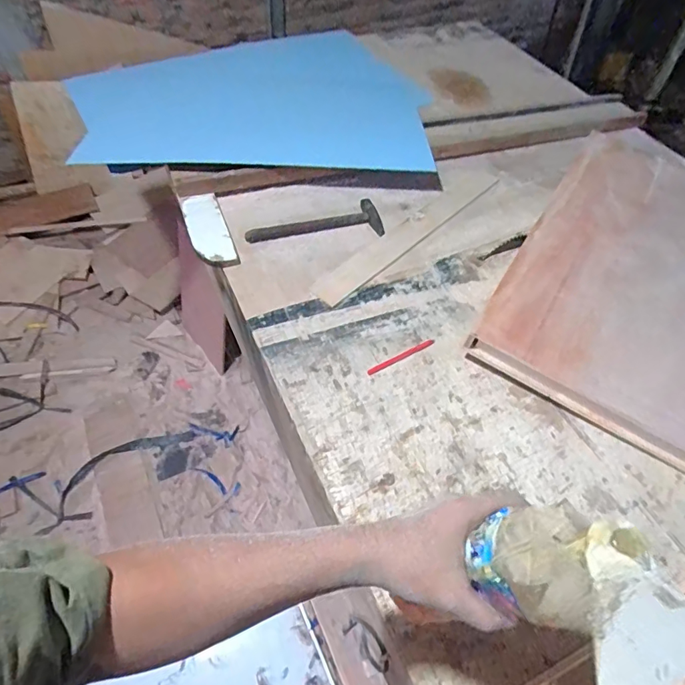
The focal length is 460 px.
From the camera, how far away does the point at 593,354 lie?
0.733 metres

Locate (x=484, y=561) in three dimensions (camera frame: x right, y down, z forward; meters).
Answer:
(0.106, 0.164, 0.346)

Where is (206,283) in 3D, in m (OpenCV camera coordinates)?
(-0.509, -0.222, 1.732)

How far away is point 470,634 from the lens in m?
0.560

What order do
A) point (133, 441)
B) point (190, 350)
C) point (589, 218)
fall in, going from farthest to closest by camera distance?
1. point (190, 350)
2. point (133, 441)
3. point (589, 218)

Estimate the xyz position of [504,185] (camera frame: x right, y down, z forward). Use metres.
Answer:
(0.364, -0.354, 1.040)

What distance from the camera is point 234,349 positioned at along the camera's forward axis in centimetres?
156.1

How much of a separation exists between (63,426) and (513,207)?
1436 mm

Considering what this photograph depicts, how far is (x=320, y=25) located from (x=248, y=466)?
1917 millimetres

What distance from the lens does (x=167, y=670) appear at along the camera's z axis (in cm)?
113.7

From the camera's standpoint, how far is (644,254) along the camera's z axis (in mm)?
878

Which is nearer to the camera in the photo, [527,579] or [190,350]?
[527,579]

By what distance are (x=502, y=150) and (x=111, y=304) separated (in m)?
1.402

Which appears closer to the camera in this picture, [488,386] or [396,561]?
[396,561]

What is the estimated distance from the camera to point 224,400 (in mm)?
1541

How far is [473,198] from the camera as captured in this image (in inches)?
40.03

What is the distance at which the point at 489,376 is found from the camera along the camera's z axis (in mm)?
769

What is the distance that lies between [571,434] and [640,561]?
47.1 cm

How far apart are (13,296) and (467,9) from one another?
2420 millimetres

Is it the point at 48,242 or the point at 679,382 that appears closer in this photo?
the point at 679,382

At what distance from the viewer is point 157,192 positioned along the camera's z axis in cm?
186.6

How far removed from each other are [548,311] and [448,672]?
536 millimetres

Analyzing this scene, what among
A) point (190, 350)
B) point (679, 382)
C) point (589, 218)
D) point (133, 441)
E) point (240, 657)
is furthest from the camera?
point (190, 350)
